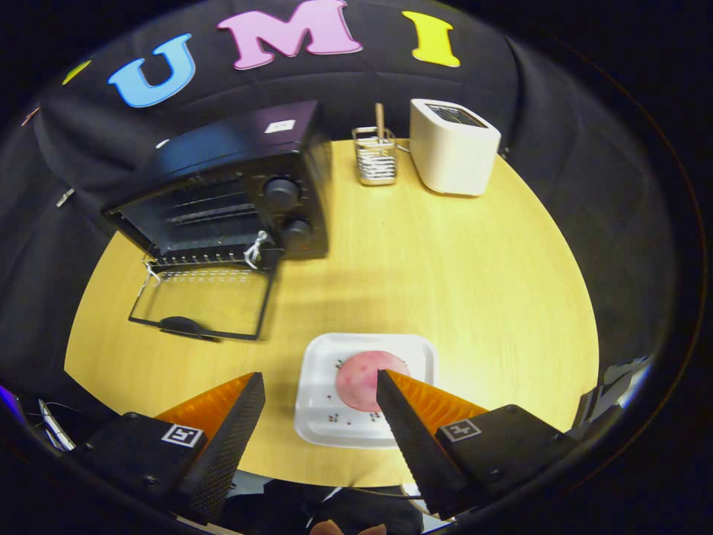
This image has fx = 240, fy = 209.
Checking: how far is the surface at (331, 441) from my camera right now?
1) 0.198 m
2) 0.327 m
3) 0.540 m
1)
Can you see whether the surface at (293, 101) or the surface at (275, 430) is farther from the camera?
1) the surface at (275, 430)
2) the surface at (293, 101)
2)
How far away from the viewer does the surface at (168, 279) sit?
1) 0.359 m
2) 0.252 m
1)
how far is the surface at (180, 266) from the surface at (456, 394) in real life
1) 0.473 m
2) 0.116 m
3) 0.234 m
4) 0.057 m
1)
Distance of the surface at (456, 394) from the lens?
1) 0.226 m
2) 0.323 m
1)
